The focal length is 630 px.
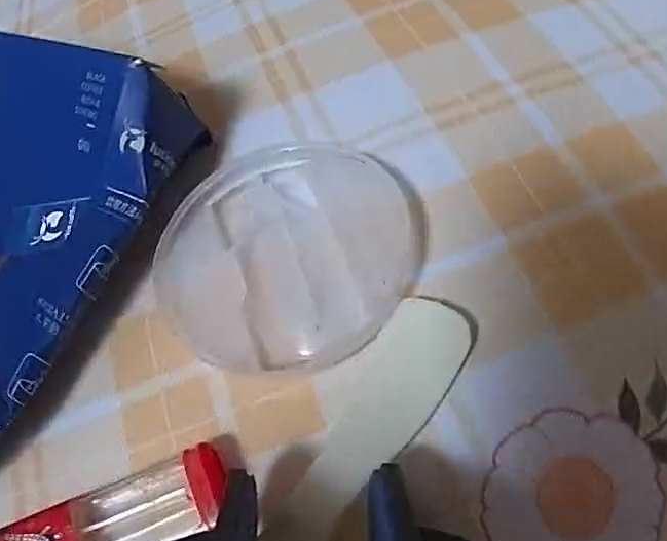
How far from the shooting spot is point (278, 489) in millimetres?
132

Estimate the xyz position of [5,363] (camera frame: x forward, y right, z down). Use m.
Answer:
(0.148, -0.085, 0.023)

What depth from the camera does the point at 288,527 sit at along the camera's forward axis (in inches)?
5.01

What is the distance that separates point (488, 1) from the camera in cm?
20.1

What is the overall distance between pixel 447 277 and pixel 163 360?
0.074 meters

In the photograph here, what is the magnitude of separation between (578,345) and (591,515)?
38 millimetres

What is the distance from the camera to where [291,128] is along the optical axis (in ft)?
0.616

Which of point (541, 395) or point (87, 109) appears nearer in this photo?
point (541, 395)

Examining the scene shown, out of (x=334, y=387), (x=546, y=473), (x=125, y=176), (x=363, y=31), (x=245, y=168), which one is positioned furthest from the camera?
(x=363, y=31)

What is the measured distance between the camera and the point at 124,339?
162mm

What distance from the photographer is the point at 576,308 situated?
138 mm

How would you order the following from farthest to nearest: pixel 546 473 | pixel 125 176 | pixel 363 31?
pixel 363 31, pixel 125 176, pixel 546 473

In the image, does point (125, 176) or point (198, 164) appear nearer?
point (125, 176)

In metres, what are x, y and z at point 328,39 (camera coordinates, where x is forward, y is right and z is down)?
(0.206, -0.001, -0.079)

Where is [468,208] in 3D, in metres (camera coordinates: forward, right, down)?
(0.159, 0.034, -0.016)

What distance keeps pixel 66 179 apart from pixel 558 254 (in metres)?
0.136

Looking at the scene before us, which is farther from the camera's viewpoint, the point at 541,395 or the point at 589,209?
the point at 589,209

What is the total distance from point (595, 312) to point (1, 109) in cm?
18.7

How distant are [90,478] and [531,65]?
17.1 cm

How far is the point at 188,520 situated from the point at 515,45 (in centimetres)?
16.5

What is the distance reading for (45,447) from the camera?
15.1 cm

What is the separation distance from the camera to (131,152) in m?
0.161

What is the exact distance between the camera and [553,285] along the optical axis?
14.3 centimetres
